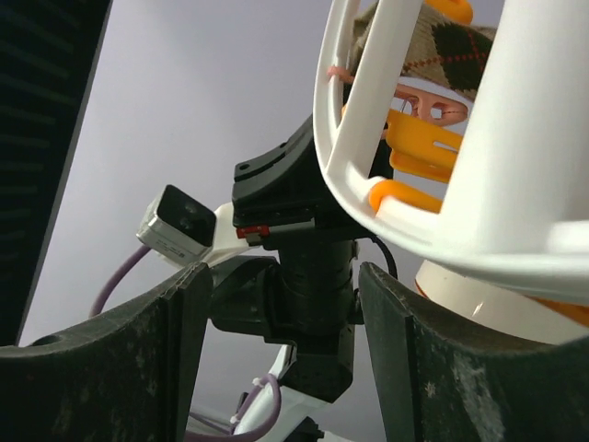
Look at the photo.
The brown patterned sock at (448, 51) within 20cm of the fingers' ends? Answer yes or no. yes
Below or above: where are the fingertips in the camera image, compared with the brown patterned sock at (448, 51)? below
